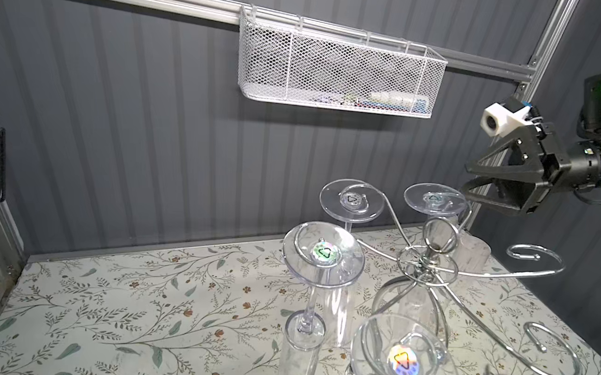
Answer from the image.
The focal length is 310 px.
which one is more distant the point at 525,170 or the point at 412,359 The point at 525,170.
Compute the depth of the point at 386,116 in camera coordinates. A rough figure will do. 777 mm.
The point at 386,116 is how far from the point at 525,170? A rough figure will do. 472 mm.
How far are the point at 238,76 and the point at 412,359 from each other? A rough figure will do. 526 mm.
Is the point at 238,76 nearer the camera than the point at 224,263, or is it the reverse? The point at 238,76.
Find the depth of the point at 301,128. A rough figure will do. 732 mm.
The point at 227,158 — depth? A rough figure will do. 715 mm.
